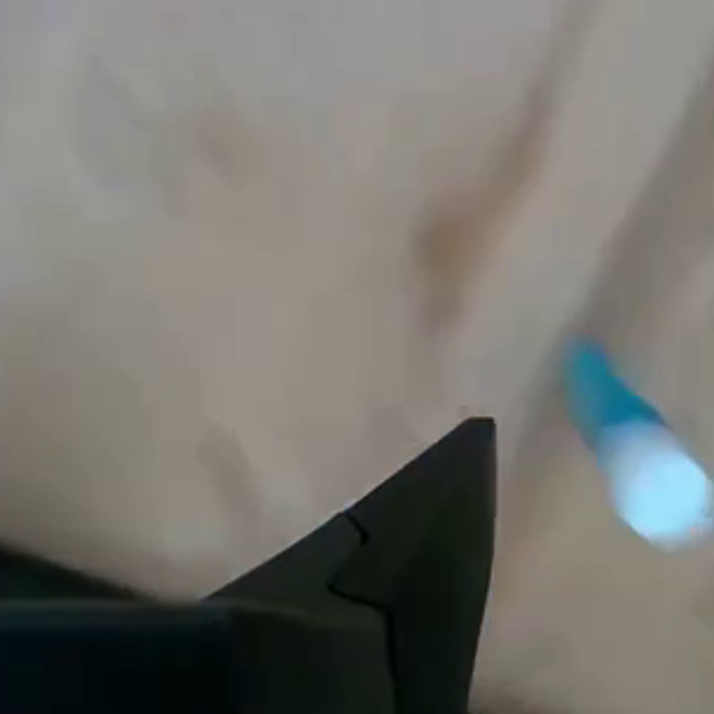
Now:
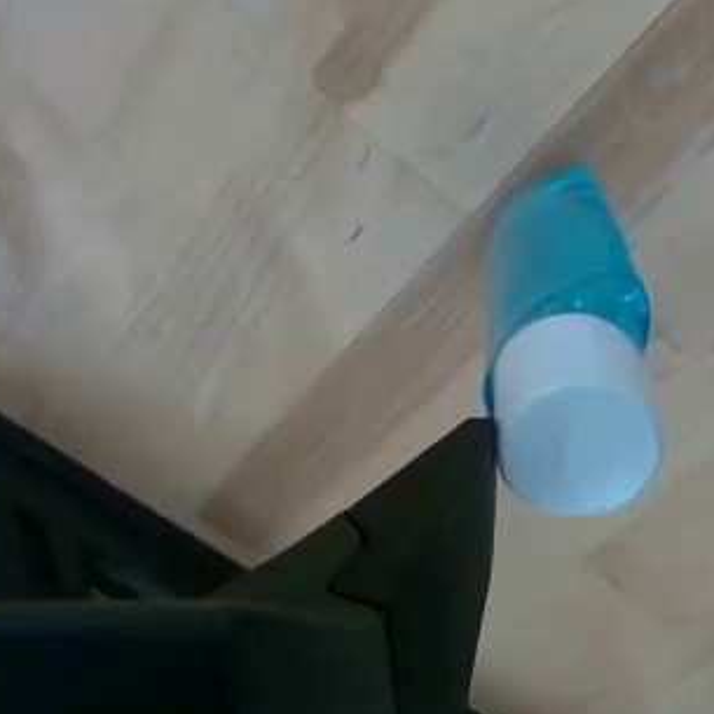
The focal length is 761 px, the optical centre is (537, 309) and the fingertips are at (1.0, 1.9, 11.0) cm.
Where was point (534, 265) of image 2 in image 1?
[586, 401]
